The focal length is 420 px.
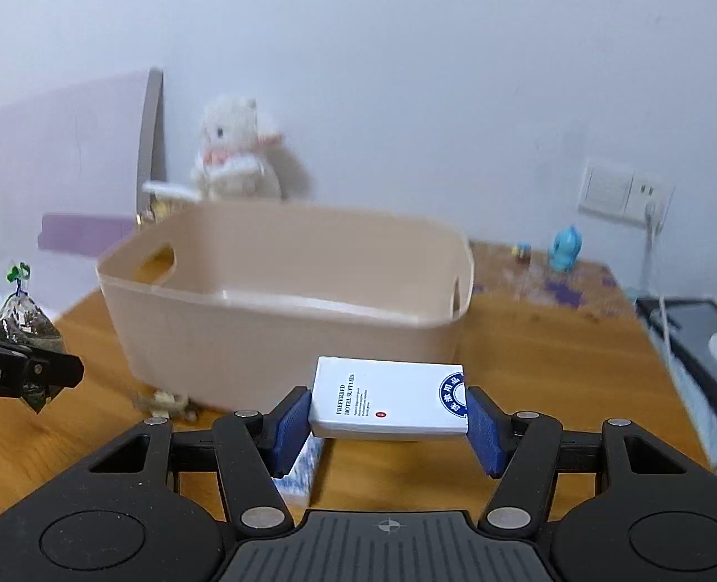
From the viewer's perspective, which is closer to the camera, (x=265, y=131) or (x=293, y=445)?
(x=293, y=445)

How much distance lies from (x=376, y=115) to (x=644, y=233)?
499 millimetres

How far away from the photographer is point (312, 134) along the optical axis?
66.2 centimetres

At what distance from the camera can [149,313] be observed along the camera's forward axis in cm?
26.5

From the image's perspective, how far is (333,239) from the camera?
1.399 ft

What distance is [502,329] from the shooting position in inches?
17.43

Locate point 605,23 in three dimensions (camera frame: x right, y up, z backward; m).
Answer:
(0.368, 0.418, -0.457)

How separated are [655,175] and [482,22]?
14.84 inches

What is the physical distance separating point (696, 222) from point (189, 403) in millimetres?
802

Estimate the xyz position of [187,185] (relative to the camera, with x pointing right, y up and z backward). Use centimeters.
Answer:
(-33.9, 20.6, -75.7)

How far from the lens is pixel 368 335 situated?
0.782 feet

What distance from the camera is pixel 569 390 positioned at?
35.3cm

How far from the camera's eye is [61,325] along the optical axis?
1.333 feet

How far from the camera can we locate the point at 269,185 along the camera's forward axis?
64.4 cm

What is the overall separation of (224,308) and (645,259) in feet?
2.287

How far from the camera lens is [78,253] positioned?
0.760 metres

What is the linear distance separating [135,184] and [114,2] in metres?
0.422

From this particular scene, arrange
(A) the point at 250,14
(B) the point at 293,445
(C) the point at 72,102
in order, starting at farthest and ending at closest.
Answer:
(C) the point at 72,102, (A) the point at 250,14, (B) the point at 293,445

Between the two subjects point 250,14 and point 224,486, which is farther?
point 250,14

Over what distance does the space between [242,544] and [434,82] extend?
0.650 metres

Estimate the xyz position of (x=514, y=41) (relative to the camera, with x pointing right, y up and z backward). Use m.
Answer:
(0.227, 0.380, -0.516)

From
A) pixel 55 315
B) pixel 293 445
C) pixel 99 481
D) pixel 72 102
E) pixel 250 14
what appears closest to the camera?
pixel 99 481

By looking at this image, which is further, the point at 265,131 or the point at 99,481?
the point at 265,131
